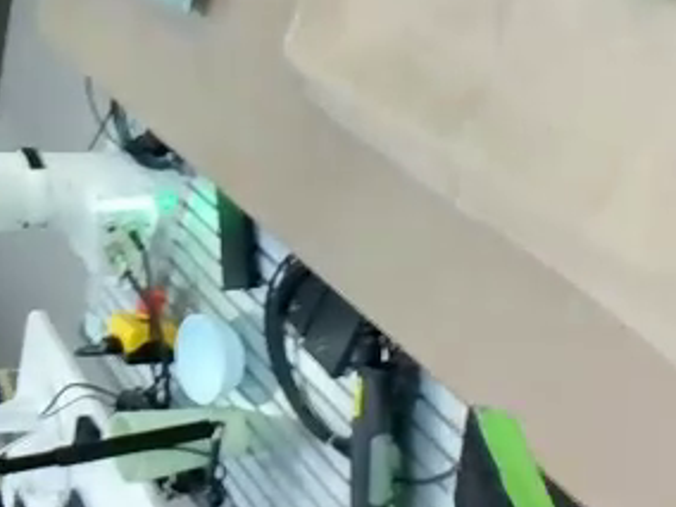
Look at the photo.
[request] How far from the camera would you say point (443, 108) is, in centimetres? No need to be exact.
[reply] Roughly 58 centimetres.
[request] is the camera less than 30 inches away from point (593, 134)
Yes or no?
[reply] yes
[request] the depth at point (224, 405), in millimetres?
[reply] Close to 1083 millimetres.
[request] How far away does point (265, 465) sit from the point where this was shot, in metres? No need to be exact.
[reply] Depth: 1.04 metres.
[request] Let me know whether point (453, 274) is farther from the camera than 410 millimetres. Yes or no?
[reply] yes
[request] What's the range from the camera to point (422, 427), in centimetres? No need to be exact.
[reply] That's 83 centimetres.
